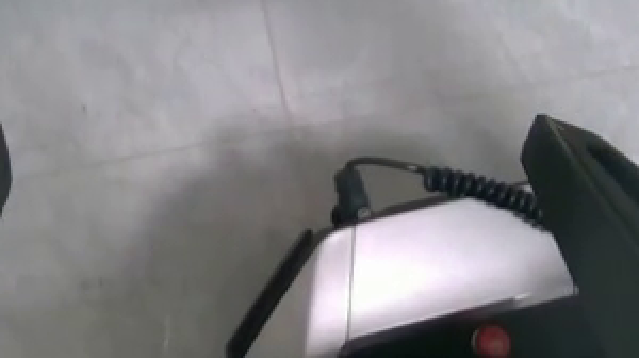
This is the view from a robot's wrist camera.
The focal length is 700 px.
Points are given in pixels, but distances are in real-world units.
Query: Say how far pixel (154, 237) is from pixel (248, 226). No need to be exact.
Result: 11 centimeters
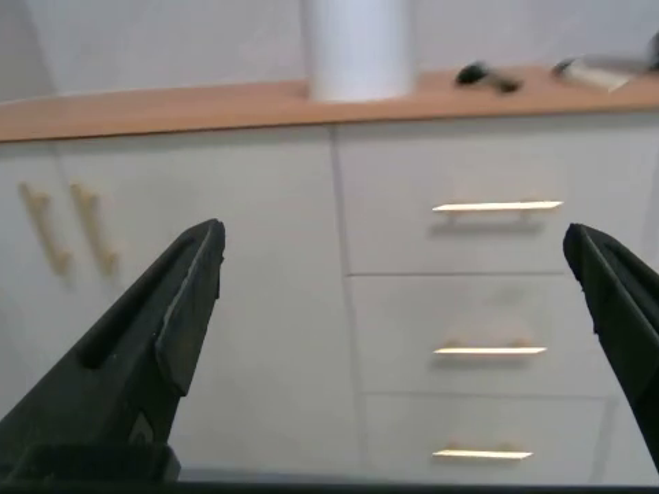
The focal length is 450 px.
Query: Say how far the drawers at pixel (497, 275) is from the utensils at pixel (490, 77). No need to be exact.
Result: 28 centimeters
